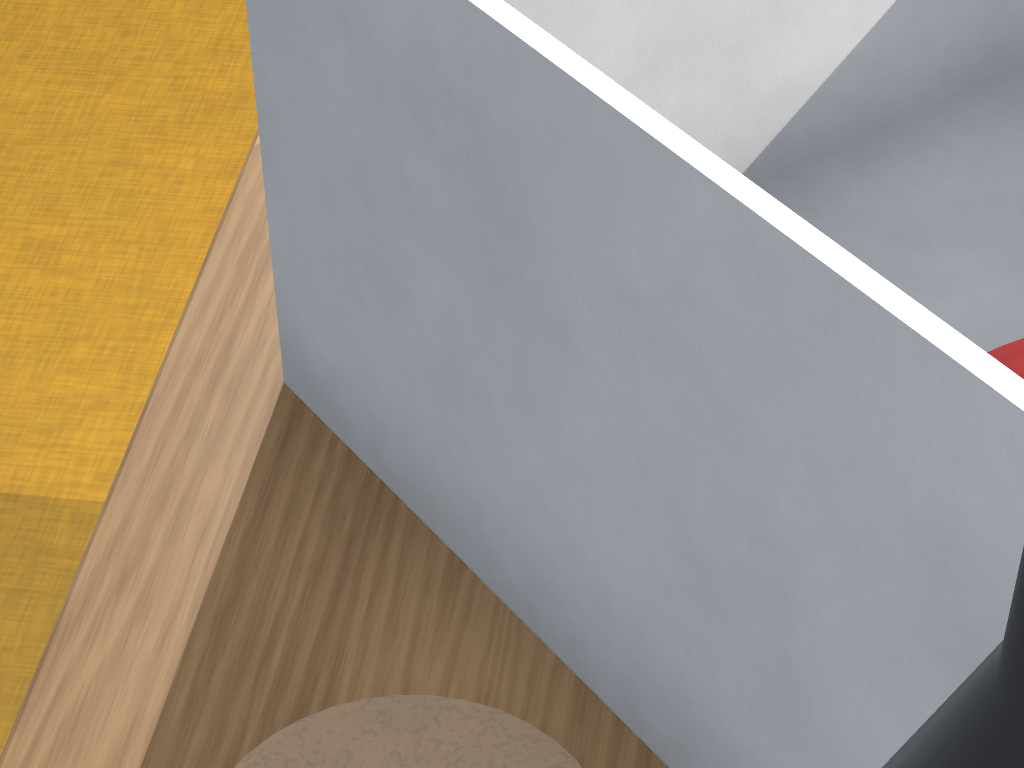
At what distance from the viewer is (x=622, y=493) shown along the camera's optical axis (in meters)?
0.54

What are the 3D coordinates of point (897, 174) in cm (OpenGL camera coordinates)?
(11.7, 6.4, -75.2)

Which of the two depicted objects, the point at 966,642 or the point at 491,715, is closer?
the point at 966,642

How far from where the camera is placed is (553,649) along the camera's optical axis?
0.60m

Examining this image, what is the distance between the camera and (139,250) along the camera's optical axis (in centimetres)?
229.7

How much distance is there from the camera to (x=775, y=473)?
48.3 centimetres

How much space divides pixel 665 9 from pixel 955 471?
11.20 inches

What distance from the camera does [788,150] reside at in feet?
2.47

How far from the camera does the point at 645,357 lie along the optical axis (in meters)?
0.51

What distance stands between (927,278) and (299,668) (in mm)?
227

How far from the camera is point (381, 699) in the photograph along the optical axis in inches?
23.12

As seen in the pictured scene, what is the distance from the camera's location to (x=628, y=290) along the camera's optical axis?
50.4 centimetres

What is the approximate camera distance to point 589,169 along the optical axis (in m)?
0.50

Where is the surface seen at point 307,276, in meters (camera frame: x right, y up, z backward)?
(-0.053, 0.028, -0.642)

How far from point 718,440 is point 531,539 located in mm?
103

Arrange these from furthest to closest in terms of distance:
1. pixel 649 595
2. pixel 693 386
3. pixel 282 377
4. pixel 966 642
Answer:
pixel 282 377
pixel 649 595
pixel 693 386
pixel 966 642

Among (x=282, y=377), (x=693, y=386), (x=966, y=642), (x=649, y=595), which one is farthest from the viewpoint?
(x=282, y=377)

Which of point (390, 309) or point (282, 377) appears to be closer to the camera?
point (390, 309)

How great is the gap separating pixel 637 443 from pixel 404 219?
0.09 metres

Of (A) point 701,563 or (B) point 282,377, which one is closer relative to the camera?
(A) point 701,563

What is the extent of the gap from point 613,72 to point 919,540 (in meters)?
0.27

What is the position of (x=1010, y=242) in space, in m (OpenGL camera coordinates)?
(0.146, 0.041, -0.724)
